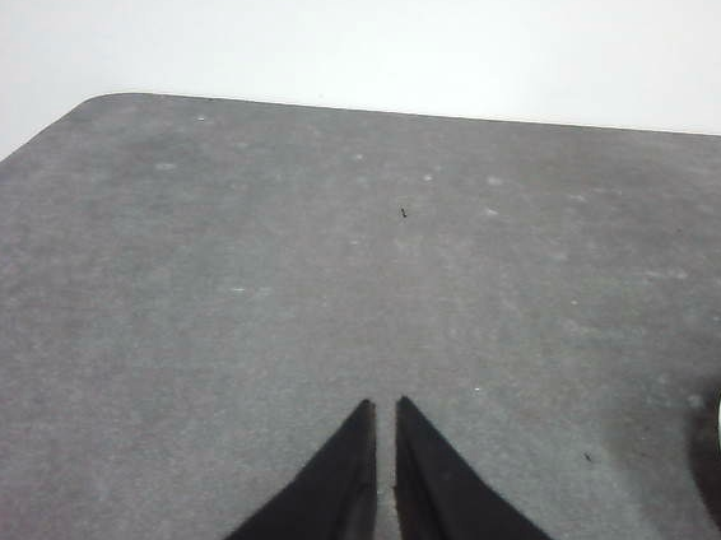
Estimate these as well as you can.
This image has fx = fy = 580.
Q1. Can you tell me whether the point at column 642, row 362 or the point at column 710, row 9 is closer to the camera?
A1. the point at column 642, row 362

Q2. Checking: how far is the point at column 479, row 142 from my camera right now, in inches? A rough figure will do.
A2. 26 inches

Q3. If I'm looking through this camera, how far away is the point at column 182, row 115, in inches? A rough figure will do.
A3. 25 inches

Q4. Check whether the distance from the camera to the point at column 173, row 376 exceeds 6.3 inches. Write 1 for yes and 0 for no.
A4. 1

Q5. Find the distance between the point at column 348, row 116 and the camera. In inches, please. A rough figure will do.
A5. 27 inches

Q6. camera to the point at column 321, row 77 distance pls
In inches, please. A rough figure will do.
A6. 27 inches

Q7. Judging from the image, how far is the point at column 710, row 9 from the point at column 642, row 362, in inches? A rough figure will do.
A7. 21 inches

